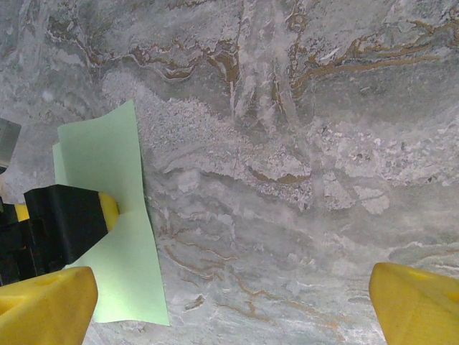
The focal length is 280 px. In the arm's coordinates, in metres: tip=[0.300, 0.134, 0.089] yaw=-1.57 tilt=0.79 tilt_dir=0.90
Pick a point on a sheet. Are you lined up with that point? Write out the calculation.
Sheet: at (115, 237)
Spot straight below the gripper: (317, 238)
Error right in the picture ~ -0.202 m
Error up in the picture ~ -0.022 m
Picture right, in the arm's axes = (cos(yaw), sin(yaw)) = (cos(-1.57), sin(-1.57)) = (0.001, -1.000)
Picture up, in the arm's axes = (-sin(yaw), cos(yaw)) = (1.000, 0.001)
Move = error right * picture right + error up * picture up = -0.202 * (0.001, -1.000) + (-0.022) * (1.000, 0.001) = (-0.022, 0.202) m
Target = tip + move = (0.300, 0.134) + (-0.022, 0.202) = (0.278, 0.336) m
Length of the move = sqrt((-0.022)**2 + 0.202**2) = 0.203 m
Lined up (within 0.02 m)? 0.203 >= 0.02, so no
